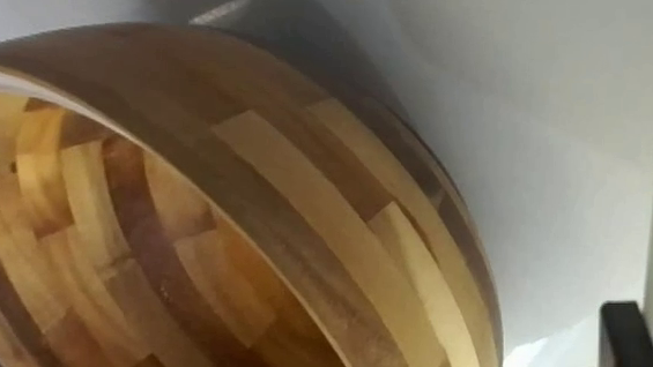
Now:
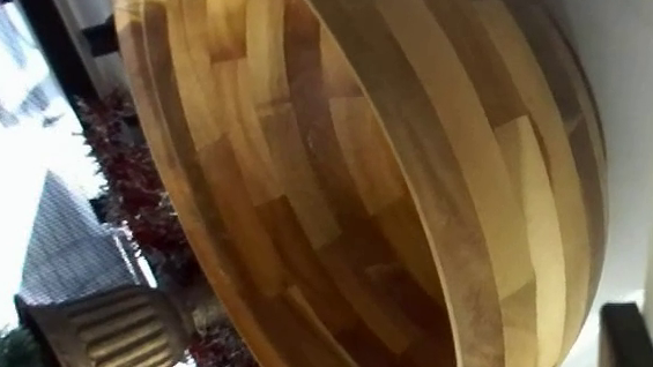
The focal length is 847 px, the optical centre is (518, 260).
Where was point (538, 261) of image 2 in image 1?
[444, 338]
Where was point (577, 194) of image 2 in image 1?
[462, 263]
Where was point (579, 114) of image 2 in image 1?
[440, 188]
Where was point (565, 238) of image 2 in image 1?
[463, 308]
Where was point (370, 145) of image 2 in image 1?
[228, 278]
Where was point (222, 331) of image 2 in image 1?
out of view
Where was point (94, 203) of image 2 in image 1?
out of view
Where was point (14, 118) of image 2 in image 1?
out of view
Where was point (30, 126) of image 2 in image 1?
out of view
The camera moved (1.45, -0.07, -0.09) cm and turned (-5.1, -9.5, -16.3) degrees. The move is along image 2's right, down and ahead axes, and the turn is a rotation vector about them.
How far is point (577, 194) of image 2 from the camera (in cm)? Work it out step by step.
Match in image 1: (462, 263)
Lens distortion: small
Without the rotation = (462, 263) rotated by (5.1, 9.5, 16.3) degrees = (613, 192)
Disparity in x = 613 − 577 = 36 px
Pixels from centre = 613 − 518 = 95 px
Depth = (focal length × move right − pixels from centre × move ahead) / disparity = (847 × 1.45 − 95 × (-0.09)) / 36 = (1228.15 − (-8.55)) / 36 = 1236.7 / 36 = 34.4 cm
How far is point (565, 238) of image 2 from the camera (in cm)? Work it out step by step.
Match in image 1: (463, 308)
Lens distortion: small
Without the rotation = (463, 308) rotated by (5.1, 9.5, 16.3) degrees = (601, 236)
Disparity in x = 601 − 565 = 36 px
Pixels from centre = 601 − 518 = 83 px
Depth = (focal length × move right − pixels from centre × move ahead) / disparity = (847 × 1.45 − 83 × (-0.09)) / 36 = (1228.15 − (-7.47)) / 36 = 1235.62 / 36 = 34.3 cm
